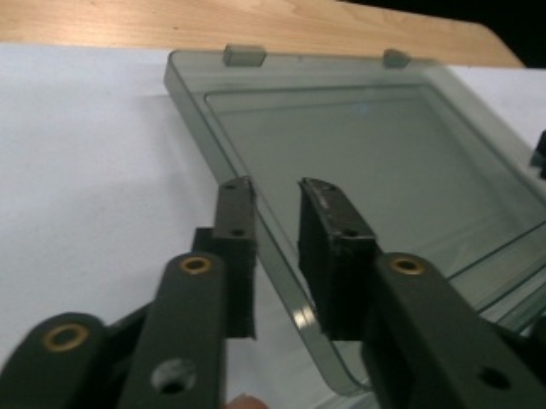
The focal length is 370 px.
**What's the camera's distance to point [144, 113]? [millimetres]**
148 mm

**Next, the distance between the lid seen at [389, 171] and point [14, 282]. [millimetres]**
181 mm

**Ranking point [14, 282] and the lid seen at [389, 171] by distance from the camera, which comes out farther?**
the lid seen at [389, 171]

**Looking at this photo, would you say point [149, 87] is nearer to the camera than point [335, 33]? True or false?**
true

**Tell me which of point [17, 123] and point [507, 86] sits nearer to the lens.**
point [17, 123]

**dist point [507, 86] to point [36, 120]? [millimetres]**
392 mm

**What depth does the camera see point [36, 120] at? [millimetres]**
124 mm

